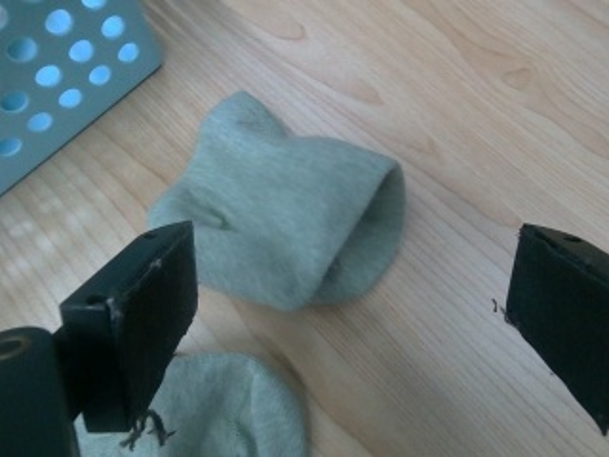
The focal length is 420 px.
Pixel (x=2, y=111) is at a depth of 148 millimeters.
Between pixel (x=235, y=115) and pixel (x=332, y=19), the nearer to the camera turns out to be pixel (x=235, y=115).
The distance separating pixel (x=294, y=429) and pixel (x=332, y=19) is roughly 186 millimeters.
Measured from the camera, the closer of pixel (x=294, y=429) and pixel (x=501, y=248) is pixel (x=294, y=429).
Pixel (x=396, y=96) has a depth from the camera of 195 millimeters.
The z-distance from the camera to pixel (x=242, y=164) is 155 millimeters.
